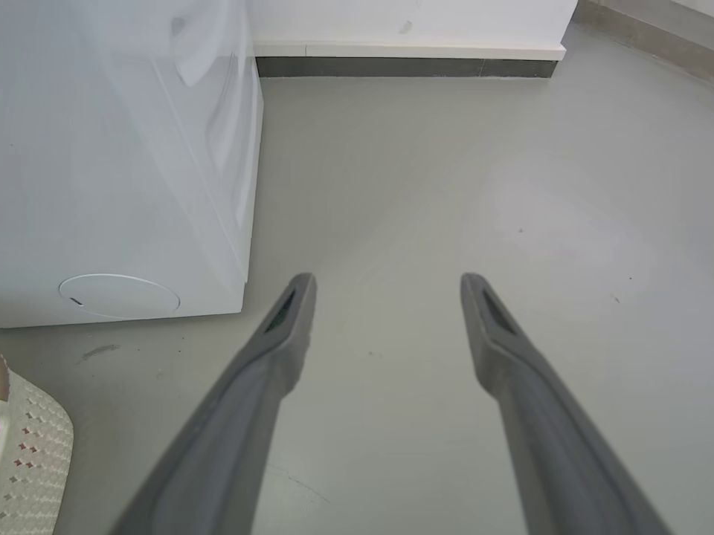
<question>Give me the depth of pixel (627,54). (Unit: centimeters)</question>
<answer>94.4</answer>
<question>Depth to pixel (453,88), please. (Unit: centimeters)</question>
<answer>82.3</answer>
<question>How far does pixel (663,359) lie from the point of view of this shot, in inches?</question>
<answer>18.7</answer>
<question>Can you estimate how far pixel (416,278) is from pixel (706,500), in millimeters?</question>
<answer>439</answer>
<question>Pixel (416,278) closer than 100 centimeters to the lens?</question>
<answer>Yes.</answer>
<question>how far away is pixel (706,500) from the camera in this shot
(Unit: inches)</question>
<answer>15.0</answer>
